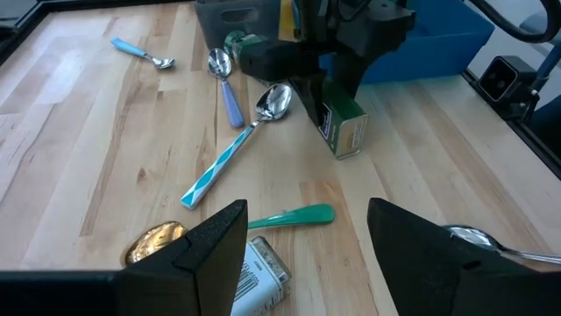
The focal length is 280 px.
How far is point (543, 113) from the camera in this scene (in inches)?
13.58

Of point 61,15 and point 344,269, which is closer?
point 344,269

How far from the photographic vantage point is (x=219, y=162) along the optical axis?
310mm

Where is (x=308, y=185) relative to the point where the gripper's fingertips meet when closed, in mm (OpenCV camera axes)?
(17, 7, 193)

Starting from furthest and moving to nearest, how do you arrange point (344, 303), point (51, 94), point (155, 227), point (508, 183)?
point (51, 94), point (508, 183), point (155, 227), point (344, 303)

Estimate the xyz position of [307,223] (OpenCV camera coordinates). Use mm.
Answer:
(23, 60, 270)

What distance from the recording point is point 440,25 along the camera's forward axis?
467mm

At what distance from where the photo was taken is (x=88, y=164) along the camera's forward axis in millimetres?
328

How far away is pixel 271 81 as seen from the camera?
0.253 metres

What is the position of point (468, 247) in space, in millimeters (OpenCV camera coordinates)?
(44, 21, 67)

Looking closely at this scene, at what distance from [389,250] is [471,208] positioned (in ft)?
0.808

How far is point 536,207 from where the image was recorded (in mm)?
279

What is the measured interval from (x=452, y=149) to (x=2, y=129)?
56.9 cm

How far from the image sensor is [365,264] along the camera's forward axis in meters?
0.248

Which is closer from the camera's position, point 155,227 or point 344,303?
point 344,303

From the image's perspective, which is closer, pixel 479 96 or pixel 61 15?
pixel 479 96

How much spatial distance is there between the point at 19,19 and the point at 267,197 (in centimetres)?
62.4

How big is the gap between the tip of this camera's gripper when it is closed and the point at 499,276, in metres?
0.066

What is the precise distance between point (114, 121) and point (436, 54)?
1.455 feet

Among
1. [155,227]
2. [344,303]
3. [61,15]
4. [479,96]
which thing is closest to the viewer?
[344,303]

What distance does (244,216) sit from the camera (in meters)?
0.097

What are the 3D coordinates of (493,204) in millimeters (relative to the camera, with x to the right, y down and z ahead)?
(211, 45, 282)

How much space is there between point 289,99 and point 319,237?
0.184 m

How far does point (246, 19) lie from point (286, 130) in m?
0.217

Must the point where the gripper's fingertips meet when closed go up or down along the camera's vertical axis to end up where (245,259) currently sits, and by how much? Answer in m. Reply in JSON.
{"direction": "down", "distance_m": 0.054}

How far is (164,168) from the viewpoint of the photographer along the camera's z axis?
322 millimetres

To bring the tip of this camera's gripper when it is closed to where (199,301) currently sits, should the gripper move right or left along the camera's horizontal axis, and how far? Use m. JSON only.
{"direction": "left", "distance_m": 0.028}
